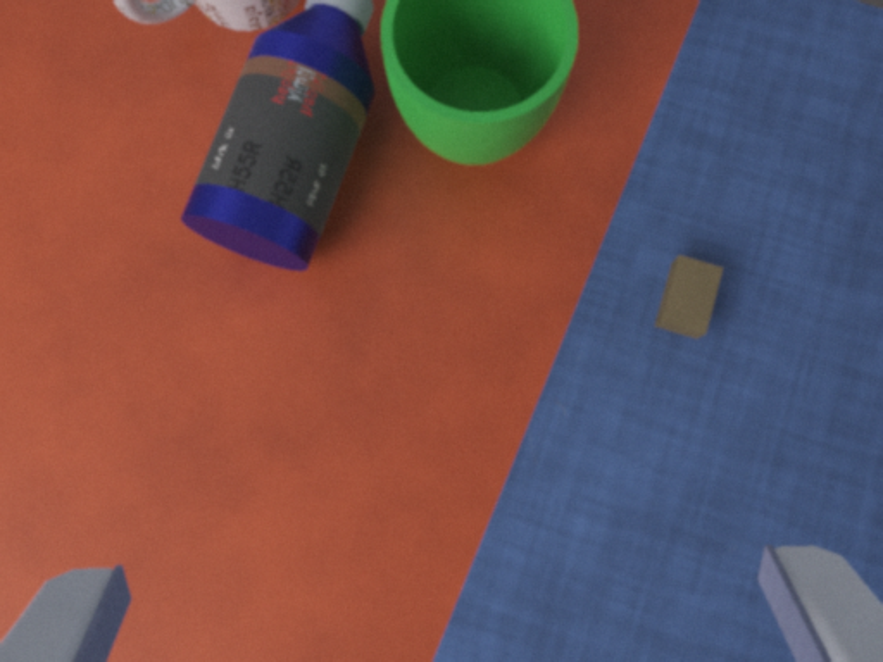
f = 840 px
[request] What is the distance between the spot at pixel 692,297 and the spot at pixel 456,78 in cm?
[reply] around 15.9 cm
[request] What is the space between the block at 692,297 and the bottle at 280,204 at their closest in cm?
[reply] around 16.1 cm
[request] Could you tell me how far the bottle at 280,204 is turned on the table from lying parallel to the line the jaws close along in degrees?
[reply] around 69°
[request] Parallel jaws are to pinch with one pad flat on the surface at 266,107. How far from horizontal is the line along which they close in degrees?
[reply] around 83°
